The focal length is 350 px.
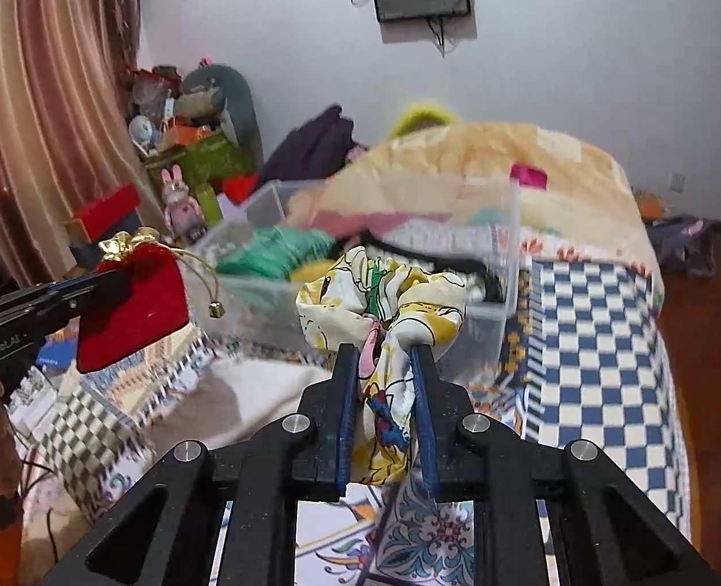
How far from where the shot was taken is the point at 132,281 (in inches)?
6.93

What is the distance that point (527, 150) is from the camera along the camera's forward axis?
68.9 cm

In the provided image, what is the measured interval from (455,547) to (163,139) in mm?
1787

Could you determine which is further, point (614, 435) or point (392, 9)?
point (392, 9)

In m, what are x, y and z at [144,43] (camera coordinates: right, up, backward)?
(-1.411, 1.538, -1.506)

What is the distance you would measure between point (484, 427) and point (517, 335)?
18.9 cm

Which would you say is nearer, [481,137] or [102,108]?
[481,137]

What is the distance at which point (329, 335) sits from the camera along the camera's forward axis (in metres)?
0.138

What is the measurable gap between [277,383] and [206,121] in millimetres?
1837

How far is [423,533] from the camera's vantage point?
15.2 cm

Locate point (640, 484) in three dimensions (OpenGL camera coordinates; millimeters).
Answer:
(155, -113, -131)

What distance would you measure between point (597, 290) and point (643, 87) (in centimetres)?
151.7

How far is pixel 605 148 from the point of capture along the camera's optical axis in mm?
1221

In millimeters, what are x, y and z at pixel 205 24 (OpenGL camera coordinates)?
(-882, 1444, -1386)

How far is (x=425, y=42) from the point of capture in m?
1.217

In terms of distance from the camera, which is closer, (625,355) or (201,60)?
(625,355)

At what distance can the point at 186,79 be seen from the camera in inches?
61.41

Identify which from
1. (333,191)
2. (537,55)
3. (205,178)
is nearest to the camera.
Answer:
(333,191)

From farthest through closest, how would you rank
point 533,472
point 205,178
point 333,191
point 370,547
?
point 205,178, point 333,191, point 370,547, point 533,472

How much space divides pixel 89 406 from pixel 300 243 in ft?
0.888

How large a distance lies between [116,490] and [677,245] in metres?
1.636

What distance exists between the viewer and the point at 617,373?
18.9 centimetres

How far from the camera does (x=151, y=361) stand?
0.981ft
